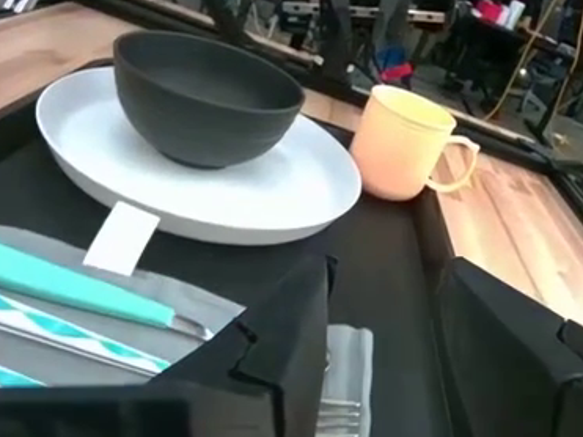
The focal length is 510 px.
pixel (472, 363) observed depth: 3 in
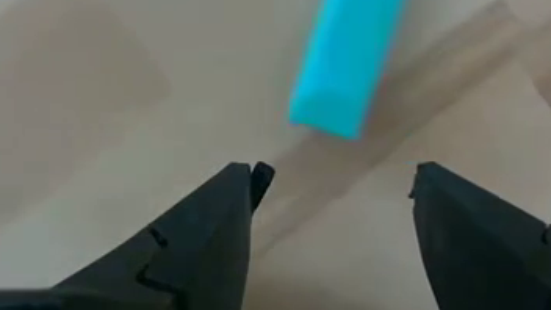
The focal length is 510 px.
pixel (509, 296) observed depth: 3 in
